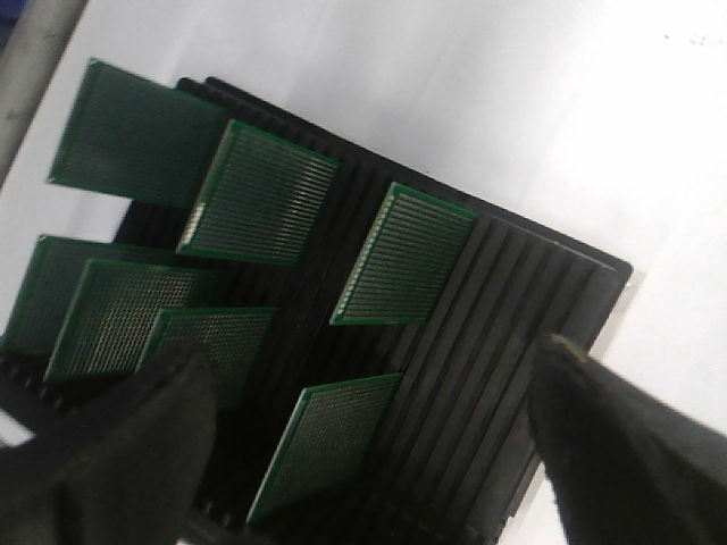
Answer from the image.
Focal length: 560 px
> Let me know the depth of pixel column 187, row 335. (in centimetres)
25.5
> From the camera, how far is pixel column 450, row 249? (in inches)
10.5
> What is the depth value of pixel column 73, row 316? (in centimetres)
25.5
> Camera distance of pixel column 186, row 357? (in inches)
3.9
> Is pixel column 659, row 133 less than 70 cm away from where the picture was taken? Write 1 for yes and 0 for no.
1
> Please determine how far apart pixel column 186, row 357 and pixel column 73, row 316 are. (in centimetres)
18.5
